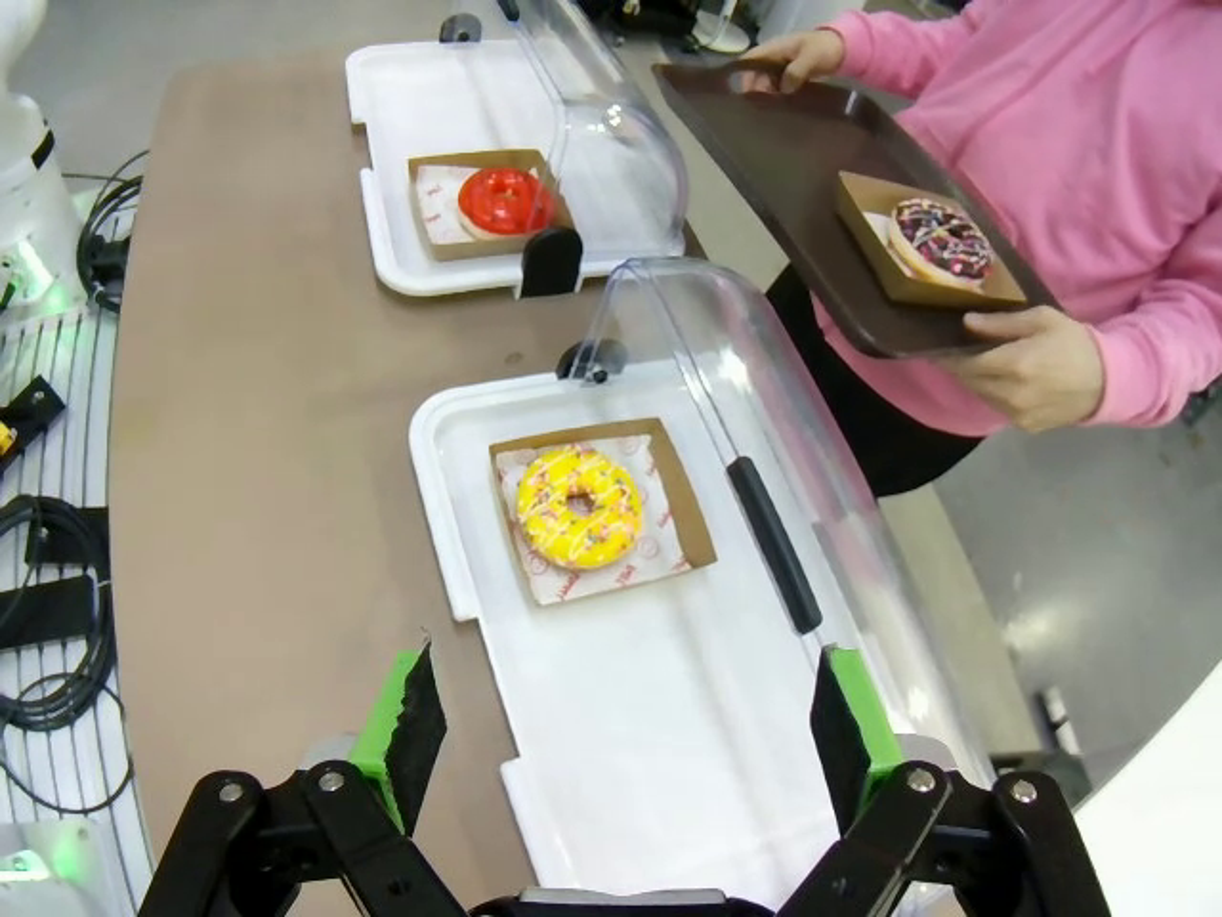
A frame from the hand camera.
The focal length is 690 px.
Input: If a vertical line is drawn on the image halfway between the red-glazed donut at pixel (503, 201) and the sprinkled donut at pixel (936, 239), is the red-glazed donut at pixel (503, 201) to its left or right?
Output: left
Input: Would pulling the sprinkled donut at pixel (936, 239) toward the red-glazed donut at pixel (503, 201) mean dragging it to the left in the image?
Output: yes
